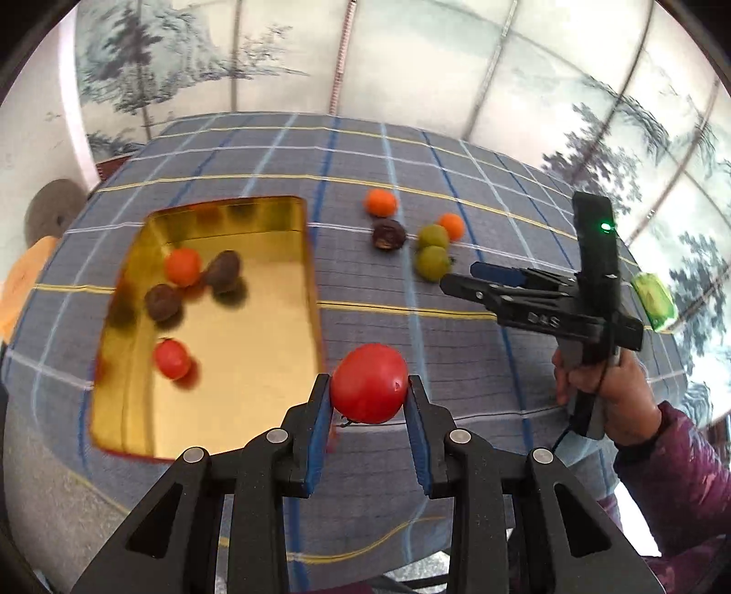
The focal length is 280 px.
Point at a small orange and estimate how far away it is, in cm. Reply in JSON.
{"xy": [382, 203], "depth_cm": 32.0}
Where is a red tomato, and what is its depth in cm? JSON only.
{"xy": [369, 384], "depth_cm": 10.0}
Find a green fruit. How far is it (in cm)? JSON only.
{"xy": [432, 262], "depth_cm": 27.4}
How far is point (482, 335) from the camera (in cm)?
26.8
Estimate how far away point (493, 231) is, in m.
0.38
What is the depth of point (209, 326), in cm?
22.1
